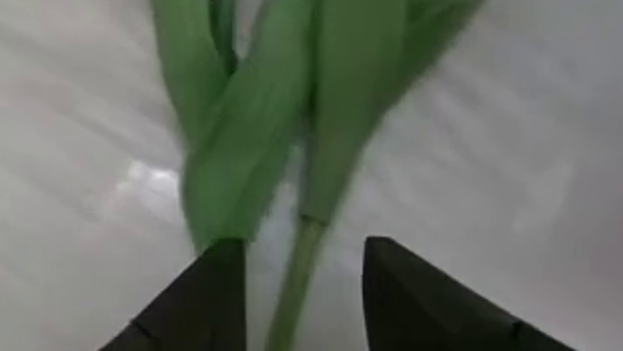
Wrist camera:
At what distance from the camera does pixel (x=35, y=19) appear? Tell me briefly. About 12.9 centimeters.
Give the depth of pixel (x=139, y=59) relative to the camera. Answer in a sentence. Pixel (x=139, y=59) sits about 13.0 centimeters away.
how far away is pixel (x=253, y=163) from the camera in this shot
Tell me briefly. Close to 12.2 centimeters.
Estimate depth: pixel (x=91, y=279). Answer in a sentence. The depth is 12.0 centimeters.
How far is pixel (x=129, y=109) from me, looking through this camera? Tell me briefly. Depth: 12.8 centimeters.
